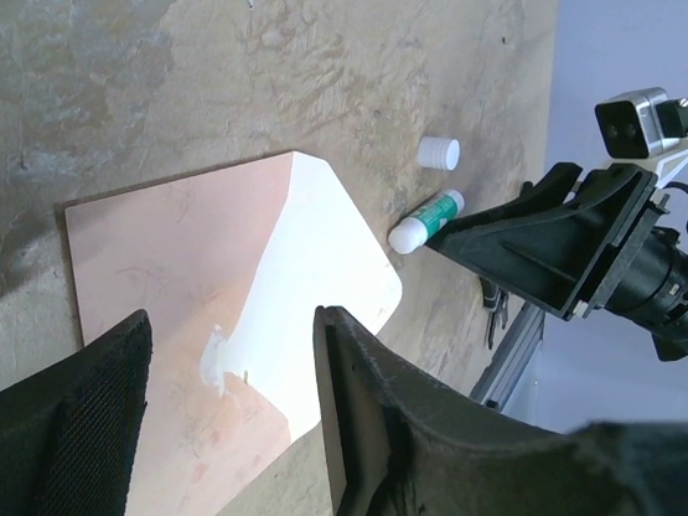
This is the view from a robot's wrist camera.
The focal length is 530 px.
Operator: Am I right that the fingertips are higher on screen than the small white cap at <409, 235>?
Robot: nope
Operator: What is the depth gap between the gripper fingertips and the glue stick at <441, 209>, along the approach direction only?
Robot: 16.5 centimetres
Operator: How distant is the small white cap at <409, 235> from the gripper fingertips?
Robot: 20.4 centimetres
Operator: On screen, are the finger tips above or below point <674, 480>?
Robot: above
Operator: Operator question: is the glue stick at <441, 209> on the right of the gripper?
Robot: yep
